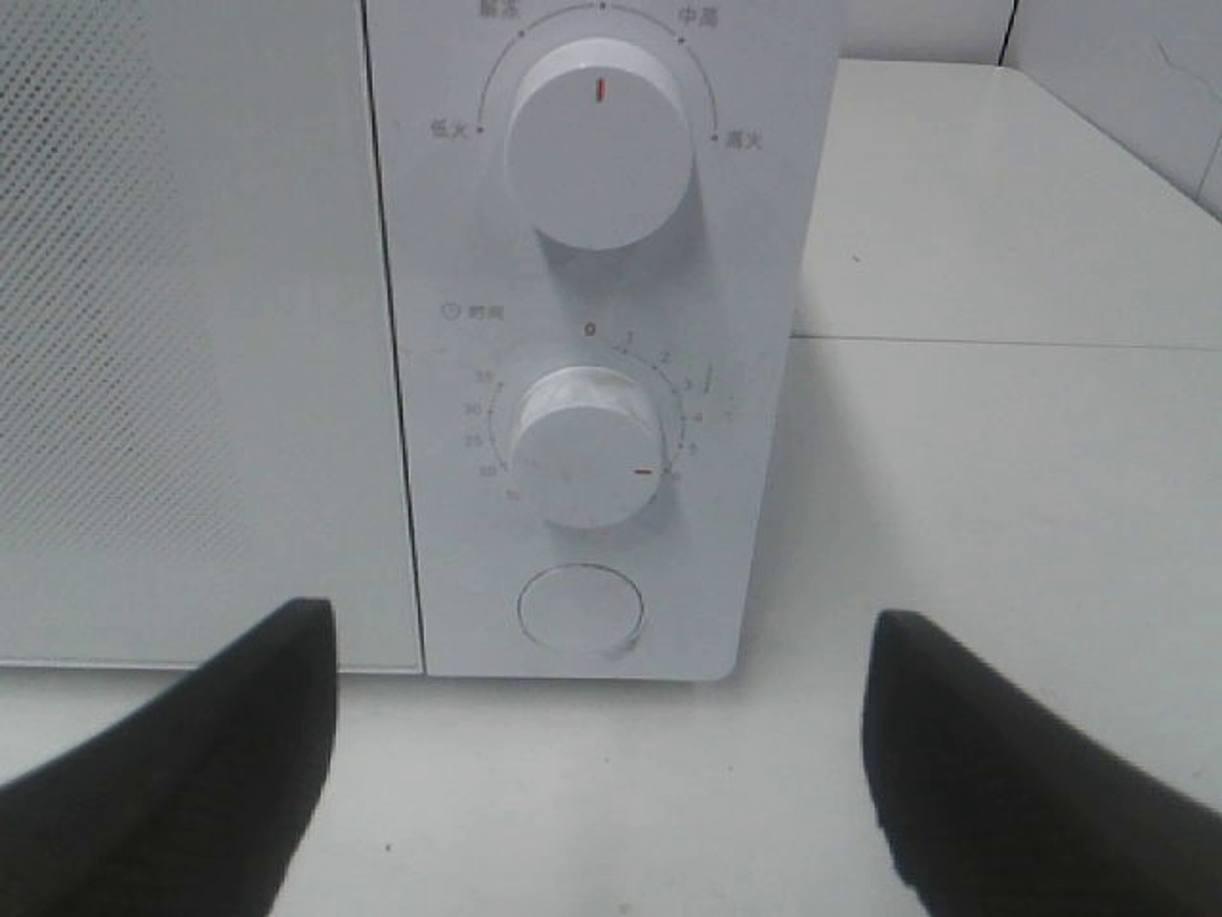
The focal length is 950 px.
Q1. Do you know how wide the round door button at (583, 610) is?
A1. Approximately 3.6cm

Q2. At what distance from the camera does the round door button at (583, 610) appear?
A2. Approximately 27.0cm

